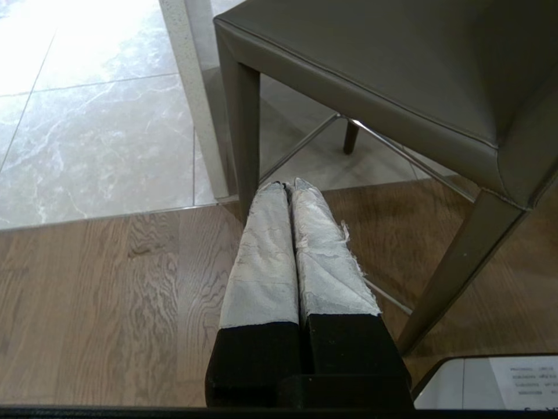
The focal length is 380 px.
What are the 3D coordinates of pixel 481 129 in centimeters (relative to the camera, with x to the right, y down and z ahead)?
(17.9, -7.1, 34.7)

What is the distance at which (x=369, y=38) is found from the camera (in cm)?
42.4

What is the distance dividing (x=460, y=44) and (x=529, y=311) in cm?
65.9

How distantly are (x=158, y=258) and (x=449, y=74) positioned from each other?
74.1cm

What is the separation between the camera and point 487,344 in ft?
2.58

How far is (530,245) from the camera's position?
911 millimetres

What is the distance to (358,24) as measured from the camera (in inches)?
17.28

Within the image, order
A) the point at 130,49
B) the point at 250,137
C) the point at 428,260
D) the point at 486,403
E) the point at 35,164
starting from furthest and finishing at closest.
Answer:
the point at 130,49, the point at 35,164, the point at 428,260, the point at 250,137, the point at 486,403

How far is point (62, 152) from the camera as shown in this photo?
1.12 m

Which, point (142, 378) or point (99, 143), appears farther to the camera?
point (99, 143)

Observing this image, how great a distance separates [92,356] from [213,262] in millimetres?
331

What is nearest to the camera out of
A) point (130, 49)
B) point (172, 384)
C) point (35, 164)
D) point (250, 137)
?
point (250, 137)

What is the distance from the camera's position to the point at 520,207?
1.149ft

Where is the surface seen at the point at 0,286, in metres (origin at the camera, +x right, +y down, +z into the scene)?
(-0.687, 0.189, 0.873)

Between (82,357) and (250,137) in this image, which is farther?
(82,357)

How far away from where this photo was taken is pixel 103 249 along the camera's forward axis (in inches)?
36.28

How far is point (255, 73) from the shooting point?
0.52 meters

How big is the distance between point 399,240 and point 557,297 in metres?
0.34

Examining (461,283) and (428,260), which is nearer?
(461,283)

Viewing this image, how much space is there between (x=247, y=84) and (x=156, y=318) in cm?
56.3

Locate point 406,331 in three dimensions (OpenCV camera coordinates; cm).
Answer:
(22.6, 21.9, 68.6)

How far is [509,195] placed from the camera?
1.141ft

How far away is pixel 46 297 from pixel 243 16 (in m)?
0.78
